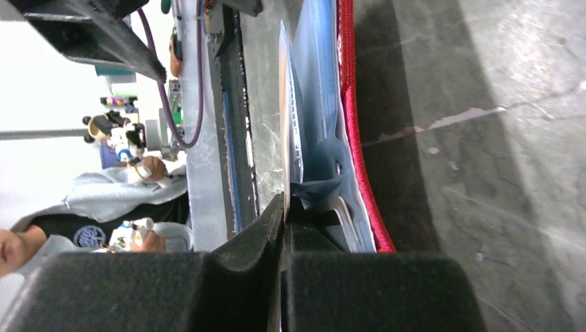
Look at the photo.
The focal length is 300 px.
1. Find the distance between the point at column 360, row 56 and the camera. Give it in centimetres.
13.4cm
2. Which would the camera see as farther away: the point at column 37, row 182 or the point at column 174, row 63?
the point at column 37, row 182
3. Tell me the distance from the camera to the point at column 67, row 120. Give it in centimetres.
227.8cm
